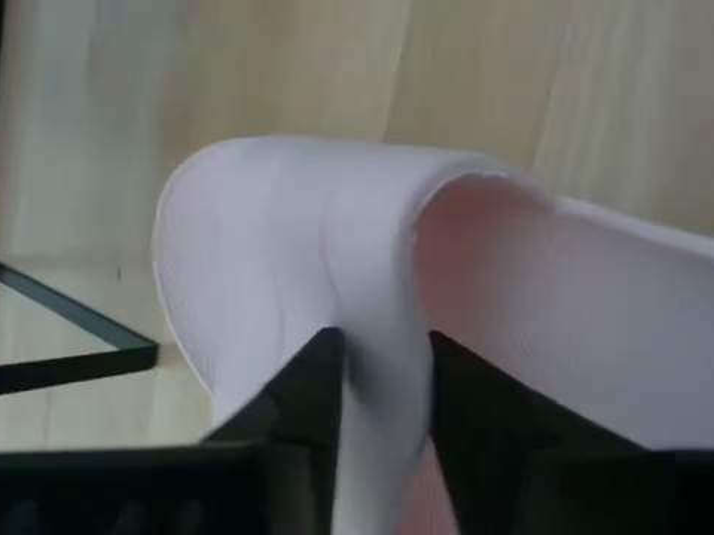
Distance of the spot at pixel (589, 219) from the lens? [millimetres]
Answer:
The spot at pixel (589, 219) sits about 119 millimetres away.
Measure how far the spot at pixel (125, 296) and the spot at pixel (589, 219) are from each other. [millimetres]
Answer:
They're about 203 millimetres apart.
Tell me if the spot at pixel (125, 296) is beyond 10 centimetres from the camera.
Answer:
yes
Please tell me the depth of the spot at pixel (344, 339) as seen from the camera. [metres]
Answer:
Looks like 0.104 metres.
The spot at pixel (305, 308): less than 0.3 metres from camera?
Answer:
yes
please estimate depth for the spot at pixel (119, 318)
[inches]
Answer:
9.1 inches from the camera.
